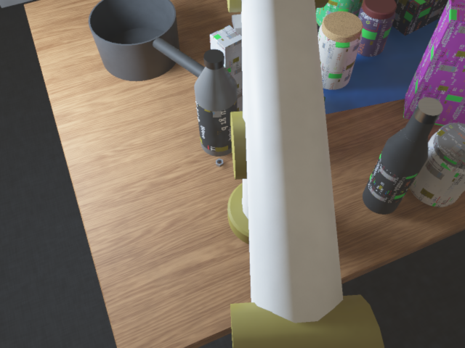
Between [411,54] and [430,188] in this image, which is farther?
[411,54]

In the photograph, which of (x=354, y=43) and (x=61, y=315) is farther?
(x=61, y=315)

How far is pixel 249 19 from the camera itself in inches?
14.98

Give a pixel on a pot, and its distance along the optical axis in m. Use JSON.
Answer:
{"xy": [137, 29], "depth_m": 0.984}

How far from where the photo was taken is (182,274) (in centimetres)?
67.8

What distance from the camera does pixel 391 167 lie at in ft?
2.065

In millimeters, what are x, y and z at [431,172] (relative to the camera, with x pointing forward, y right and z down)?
(680, 305, -2)

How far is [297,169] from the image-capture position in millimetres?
321

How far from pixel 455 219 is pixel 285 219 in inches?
20.81

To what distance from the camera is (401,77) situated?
0.901m

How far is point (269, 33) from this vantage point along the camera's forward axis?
0.361m

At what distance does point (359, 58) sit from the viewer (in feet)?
3.057

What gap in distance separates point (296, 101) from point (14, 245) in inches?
60.09

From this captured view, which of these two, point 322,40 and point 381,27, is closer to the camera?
point 322,40

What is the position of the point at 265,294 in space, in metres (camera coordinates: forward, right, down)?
(0.304, 0.023, 0.083)

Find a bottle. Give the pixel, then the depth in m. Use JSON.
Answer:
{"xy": [215, 104], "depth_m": 0.682}

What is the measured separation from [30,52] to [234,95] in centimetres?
180.1

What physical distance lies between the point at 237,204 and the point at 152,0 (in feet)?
1.639

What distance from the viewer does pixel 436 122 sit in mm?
827
